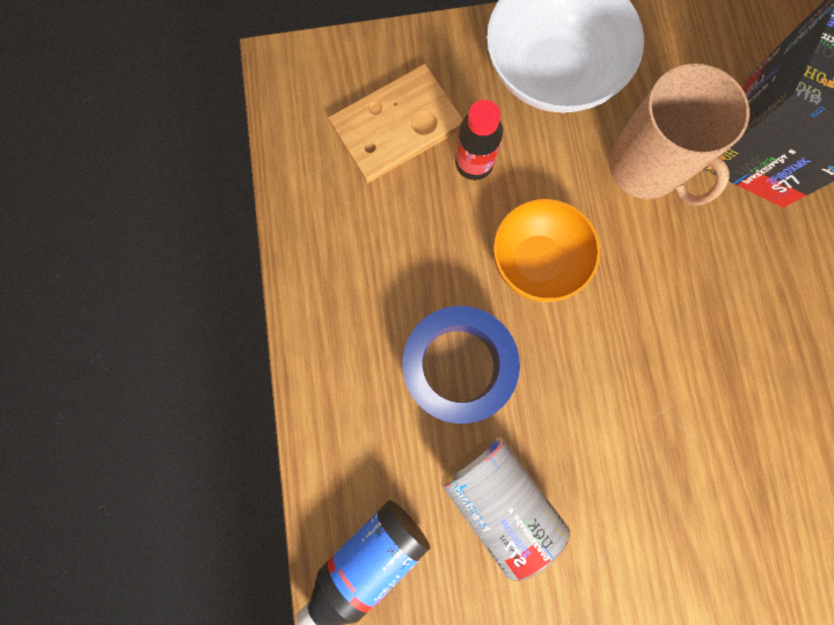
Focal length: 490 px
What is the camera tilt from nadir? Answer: 9 degrees
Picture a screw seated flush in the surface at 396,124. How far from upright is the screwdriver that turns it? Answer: 0 degrees
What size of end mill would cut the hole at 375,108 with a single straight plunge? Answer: 0.016 m
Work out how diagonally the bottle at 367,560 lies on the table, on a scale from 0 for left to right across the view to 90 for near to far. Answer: 44 degrees
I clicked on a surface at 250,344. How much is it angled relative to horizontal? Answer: 0 degrees
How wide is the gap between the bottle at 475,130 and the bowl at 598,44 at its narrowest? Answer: 0.047 m
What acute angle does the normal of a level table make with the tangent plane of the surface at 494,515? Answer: 70 degrees
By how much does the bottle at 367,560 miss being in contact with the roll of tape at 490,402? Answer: 0.093 m
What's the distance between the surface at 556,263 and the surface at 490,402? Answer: 0.176 m
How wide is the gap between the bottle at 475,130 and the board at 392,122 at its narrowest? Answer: 0.020 m
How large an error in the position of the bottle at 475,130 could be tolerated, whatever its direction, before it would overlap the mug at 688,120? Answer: 0.127 m
